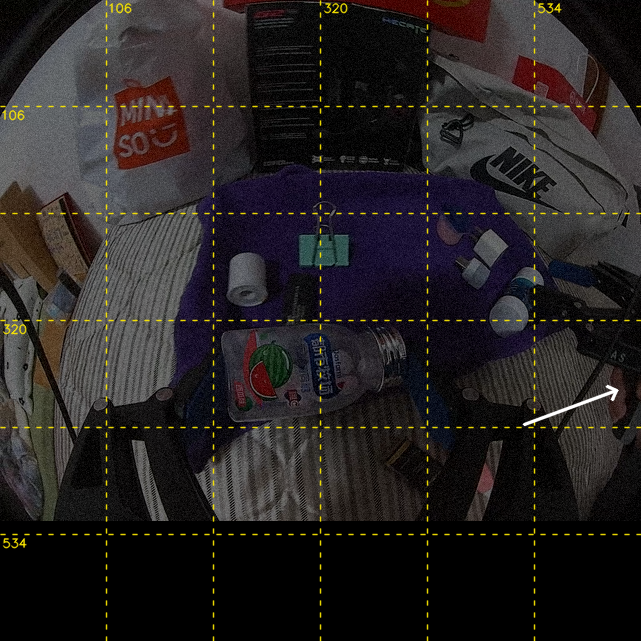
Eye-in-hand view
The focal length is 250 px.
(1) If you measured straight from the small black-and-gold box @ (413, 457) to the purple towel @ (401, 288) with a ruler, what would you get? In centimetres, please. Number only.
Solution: 13.3
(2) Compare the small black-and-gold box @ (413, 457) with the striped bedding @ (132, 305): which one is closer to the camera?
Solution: small black-and-gold box
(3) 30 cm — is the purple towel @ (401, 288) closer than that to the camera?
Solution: Yes.
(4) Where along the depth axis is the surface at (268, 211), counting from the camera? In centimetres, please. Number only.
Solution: 23.4
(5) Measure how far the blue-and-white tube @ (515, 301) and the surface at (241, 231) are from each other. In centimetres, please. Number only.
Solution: 24.9
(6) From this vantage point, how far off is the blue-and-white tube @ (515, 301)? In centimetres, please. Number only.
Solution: 15.1
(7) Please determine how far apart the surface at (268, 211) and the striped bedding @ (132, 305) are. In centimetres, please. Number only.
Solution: 16.5
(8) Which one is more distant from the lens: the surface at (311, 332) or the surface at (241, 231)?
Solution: surface at (241, 231)
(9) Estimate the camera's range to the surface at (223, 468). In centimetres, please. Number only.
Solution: 11.7
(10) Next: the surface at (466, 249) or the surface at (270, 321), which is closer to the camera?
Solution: surface at (270, 321)
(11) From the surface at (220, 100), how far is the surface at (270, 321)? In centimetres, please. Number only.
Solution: 22.6
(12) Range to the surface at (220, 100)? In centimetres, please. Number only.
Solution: 19.1
